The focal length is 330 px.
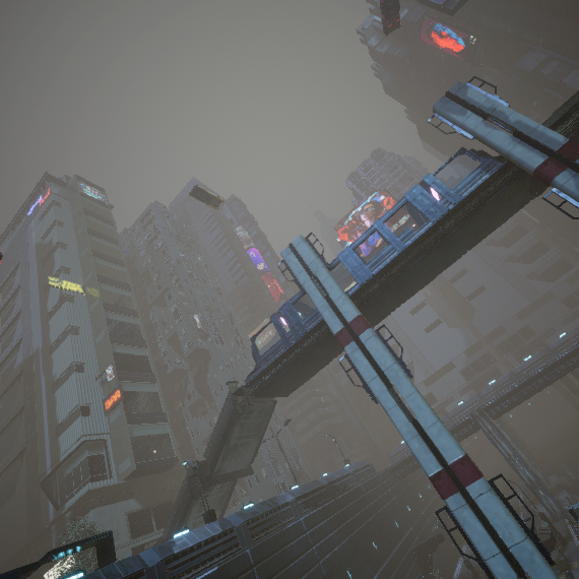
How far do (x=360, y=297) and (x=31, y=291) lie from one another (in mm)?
57772

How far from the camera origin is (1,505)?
140 feet

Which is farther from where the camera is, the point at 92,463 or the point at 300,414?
the point at 300,414

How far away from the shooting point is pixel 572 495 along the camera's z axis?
118 feet

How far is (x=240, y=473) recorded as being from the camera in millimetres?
26737

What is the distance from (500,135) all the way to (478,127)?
4.61 feet

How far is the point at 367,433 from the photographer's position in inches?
2937

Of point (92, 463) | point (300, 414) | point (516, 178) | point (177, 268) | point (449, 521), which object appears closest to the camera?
point (516, 178)

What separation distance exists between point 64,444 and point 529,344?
3291 inches

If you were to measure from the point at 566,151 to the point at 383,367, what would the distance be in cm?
1448

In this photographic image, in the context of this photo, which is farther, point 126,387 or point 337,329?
point 126,387

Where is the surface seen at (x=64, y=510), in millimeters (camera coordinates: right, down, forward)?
(-22934, 22694, 33513)

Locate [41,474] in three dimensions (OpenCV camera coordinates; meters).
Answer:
(-28.82, 21.69, 38.40)

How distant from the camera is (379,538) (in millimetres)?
28827

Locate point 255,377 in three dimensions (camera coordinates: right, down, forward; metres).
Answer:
(-2.46, 6.54, 23.87)

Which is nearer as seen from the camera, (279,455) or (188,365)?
(279,455)

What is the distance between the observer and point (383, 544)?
2863 cm

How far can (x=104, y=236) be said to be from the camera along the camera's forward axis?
60.5 metres

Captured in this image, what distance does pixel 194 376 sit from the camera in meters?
58.2

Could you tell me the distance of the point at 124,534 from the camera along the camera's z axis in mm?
32199

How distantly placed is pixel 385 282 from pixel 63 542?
32.1 m

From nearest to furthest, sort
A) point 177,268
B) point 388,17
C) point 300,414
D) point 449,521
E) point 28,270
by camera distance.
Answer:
point 388,17, point 449,521, point 28,270, point 177,268, point 300,414

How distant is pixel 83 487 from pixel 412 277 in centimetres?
3907
